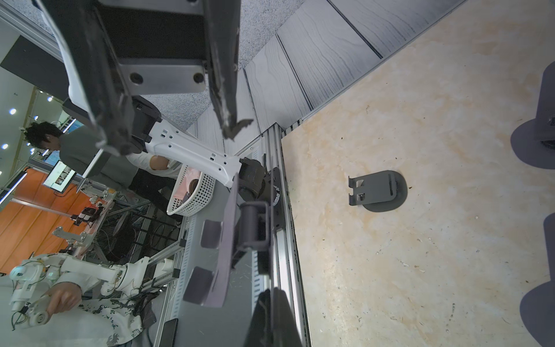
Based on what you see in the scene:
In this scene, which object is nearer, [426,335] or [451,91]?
[426,335]

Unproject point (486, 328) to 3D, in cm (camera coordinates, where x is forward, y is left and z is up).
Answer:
(23.3, -25.7, -16.1)

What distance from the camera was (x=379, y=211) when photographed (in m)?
0.37

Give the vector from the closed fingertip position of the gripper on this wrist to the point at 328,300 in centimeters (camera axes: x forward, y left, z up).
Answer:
(26.5, -10.1, -14.9)

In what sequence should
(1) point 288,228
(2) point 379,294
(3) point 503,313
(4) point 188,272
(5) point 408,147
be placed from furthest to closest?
1. (4) point 188,272
2. (1) point 288,228
3. (5) point 408,147
4. (2) point 379,294
5. (3) point 503,313

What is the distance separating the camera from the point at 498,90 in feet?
1.07

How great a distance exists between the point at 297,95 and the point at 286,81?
0.188 feet

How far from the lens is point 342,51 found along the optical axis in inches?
21.62

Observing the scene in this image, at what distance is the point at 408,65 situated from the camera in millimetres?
459

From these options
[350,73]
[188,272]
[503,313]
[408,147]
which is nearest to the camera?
[503,313]

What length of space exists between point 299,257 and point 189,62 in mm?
413

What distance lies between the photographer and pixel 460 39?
0.41 metres

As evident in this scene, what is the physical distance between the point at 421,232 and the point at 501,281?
3.68 inches

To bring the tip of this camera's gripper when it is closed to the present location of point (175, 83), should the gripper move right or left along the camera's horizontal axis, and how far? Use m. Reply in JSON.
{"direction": "left", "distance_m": 0.066}

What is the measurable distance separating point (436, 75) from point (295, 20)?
1.137 ft

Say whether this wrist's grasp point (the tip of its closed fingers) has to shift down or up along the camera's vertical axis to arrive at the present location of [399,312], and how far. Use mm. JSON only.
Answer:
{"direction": "down", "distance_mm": 127}

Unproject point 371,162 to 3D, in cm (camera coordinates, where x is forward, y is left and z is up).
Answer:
(41.8, -21.1, 4.3)

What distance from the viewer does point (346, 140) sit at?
486 mm

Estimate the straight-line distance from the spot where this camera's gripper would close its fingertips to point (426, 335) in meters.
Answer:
0.30

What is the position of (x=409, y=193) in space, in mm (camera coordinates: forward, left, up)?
(347, -243, -15)

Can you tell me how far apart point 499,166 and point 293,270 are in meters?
0.38

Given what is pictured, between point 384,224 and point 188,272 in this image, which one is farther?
point 188,272

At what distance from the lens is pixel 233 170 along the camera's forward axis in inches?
17.38

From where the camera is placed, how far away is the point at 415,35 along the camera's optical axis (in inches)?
20.01

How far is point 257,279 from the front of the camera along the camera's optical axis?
0.48 meters

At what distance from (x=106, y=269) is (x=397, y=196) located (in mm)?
1102

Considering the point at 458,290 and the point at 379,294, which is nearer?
the point at 458,290
